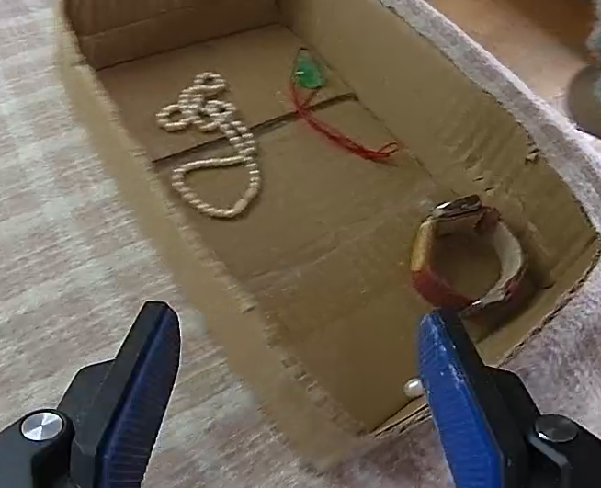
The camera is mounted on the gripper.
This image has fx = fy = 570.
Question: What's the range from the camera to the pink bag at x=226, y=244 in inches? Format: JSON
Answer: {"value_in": null}

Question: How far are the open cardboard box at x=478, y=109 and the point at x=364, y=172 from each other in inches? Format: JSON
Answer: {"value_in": 2.8}

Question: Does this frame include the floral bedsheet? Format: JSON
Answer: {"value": false}

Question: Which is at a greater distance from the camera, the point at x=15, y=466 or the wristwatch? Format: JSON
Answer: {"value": "wristwatch"}

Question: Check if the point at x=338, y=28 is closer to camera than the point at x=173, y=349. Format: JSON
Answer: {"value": false}

